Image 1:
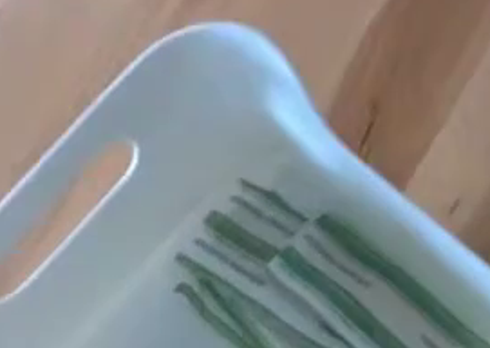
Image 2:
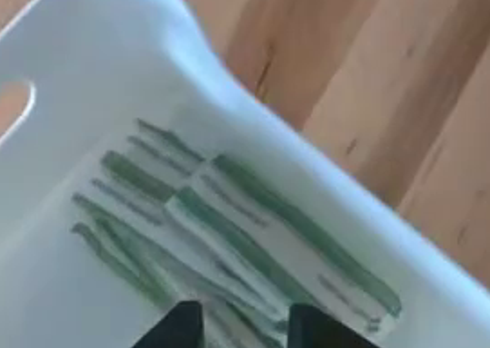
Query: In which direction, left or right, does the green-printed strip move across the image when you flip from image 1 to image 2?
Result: Left.
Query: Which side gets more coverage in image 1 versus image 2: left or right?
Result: Left.
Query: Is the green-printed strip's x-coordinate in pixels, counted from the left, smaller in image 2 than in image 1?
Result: Yes.
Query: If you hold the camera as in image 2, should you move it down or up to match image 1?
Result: Up.
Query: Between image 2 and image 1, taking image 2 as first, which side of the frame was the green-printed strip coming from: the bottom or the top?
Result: The top.
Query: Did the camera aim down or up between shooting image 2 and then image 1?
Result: Up.
